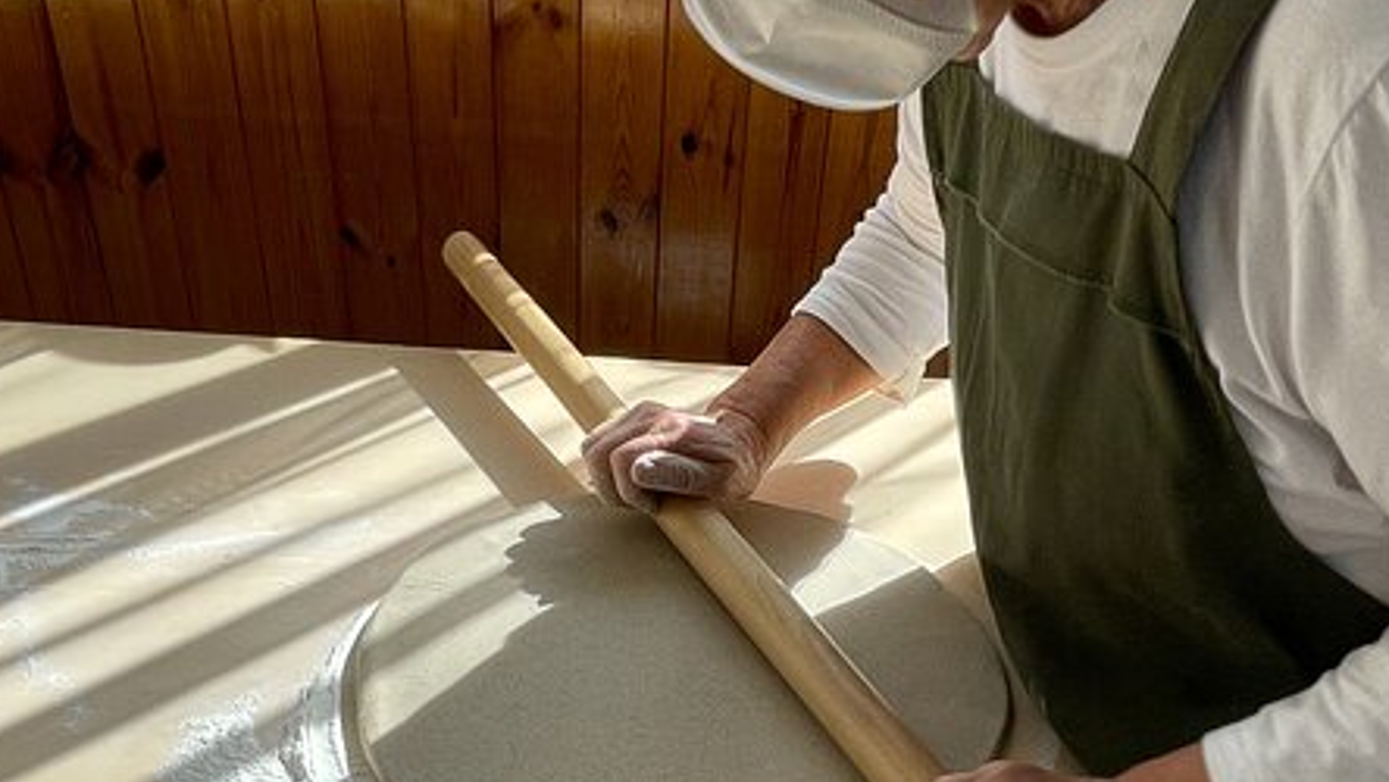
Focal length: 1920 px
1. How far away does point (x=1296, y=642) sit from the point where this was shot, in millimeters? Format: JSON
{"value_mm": 1117}
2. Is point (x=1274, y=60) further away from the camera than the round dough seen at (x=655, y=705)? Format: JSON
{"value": false}
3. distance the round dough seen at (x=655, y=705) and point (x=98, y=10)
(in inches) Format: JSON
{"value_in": 41.1}
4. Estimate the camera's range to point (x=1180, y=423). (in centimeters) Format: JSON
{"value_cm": 105.1}
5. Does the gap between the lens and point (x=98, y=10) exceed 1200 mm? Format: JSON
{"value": true}
